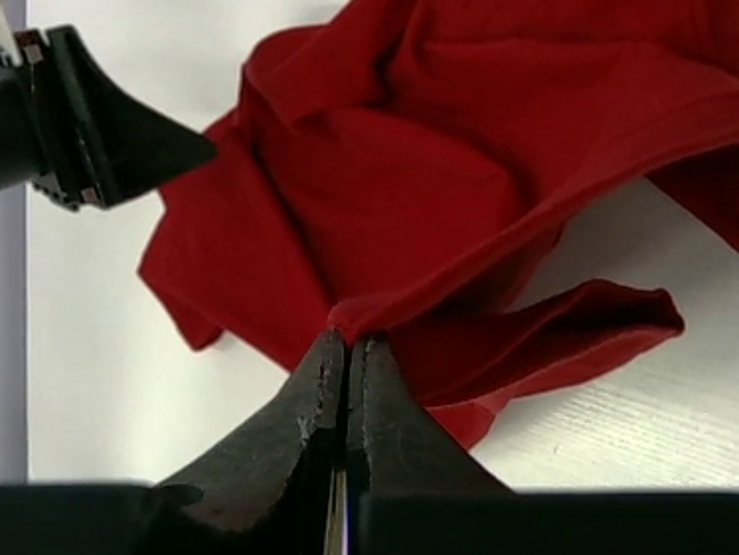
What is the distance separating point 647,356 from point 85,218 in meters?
0.561

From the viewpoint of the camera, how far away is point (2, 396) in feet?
2.937

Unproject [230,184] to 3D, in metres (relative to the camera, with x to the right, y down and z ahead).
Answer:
(-0.095, -0.063, 0.533)

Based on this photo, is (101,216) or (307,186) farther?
(101,216)

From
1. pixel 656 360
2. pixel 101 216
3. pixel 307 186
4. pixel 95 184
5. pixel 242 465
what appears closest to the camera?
pixel 242 465

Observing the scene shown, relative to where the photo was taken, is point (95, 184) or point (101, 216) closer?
point (95, 184)

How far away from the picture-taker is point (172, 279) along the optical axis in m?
0.578

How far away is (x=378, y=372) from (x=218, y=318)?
45.4cm

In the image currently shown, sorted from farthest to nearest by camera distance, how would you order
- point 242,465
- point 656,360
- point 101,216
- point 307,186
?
point 101,216 > point 307,186 > point 656,360 > point 242,465

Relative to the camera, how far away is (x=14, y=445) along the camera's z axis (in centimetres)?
91.7

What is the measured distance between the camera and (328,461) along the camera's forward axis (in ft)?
0.296

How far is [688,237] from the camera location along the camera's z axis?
0.358m

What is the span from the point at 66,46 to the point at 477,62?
212 mm

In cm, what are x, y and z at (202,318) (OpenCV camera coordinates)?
(-12.6, 3.1, 59.5)

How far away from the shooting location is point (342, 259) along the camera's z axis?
0.482 m

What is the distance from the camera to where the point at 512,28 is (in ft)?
1.254

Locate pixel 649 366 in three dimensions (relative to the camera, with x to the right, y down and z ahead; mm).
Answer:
(135, 43, 377)

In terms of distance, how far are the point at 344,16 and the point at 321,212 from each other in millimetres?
124

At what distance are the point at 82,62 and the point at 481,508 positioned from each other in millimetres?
420

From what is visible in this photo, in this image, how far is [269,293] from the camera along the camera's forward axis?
0.522 metres

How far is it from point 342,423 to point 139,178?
0.371m

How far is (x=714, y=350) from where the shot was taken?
35.6 centimetres

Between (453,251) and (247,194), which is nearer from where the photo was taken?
(453,251)
